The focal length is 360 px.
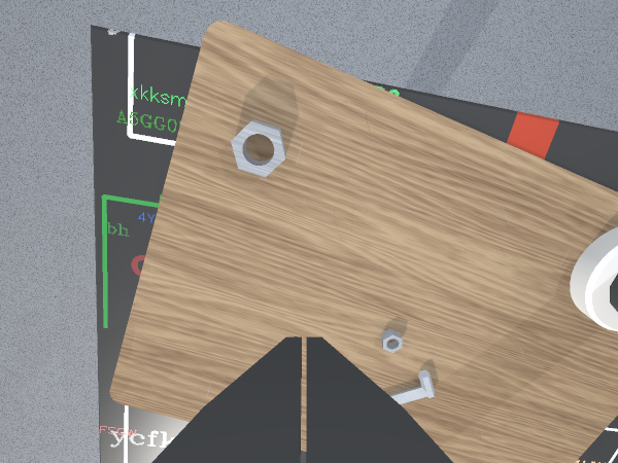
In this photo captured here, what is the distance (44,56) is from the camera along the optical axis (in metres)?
0.928

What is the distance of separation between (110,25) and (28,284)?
0.832 metres

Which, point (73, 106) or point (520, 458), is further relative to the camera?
point (73, 106)

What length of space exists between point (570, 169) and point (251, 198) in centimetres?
23.4

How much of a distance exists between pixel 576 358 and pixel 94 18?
3.805 ft

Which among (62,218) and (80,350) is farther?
(80,350)

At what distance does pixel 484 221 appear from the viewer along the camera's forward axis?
278 mm

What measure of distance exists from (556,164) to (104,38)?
31.9 cm

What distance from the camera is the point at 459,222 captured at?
27.8cm

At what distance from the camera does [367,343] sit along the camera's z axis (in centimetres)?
31.5

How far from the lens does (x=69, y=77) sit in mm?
948

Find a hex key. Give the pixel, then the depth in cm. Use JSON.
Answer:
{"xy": [417, 391], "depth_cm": 32.9}

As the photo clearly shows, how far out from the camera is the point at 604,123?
40.76 inches

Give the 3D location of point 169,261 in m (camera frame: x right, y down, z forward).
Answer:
(-0.108, 0.024, 0.282)

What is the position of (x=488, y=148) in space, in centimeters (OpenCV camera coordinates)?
(12.8, -5.9, 25.8)

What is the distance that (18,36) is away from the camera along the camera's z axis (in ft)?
2.987

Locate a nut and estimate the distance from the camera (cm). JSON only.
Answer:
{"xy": [247, 159], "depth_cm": 24.1}

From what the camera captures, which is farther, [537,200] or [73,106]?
[73,106]

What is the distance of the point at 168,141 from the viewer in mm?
251
